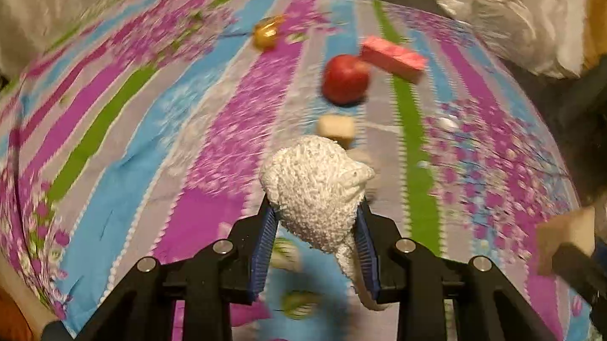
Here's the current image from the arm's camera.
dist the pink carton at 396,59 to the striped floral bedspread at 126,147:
478 millimetres
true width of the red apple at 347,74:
70 millimetres
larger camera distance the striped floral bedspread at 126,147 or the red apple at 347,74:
the red apple
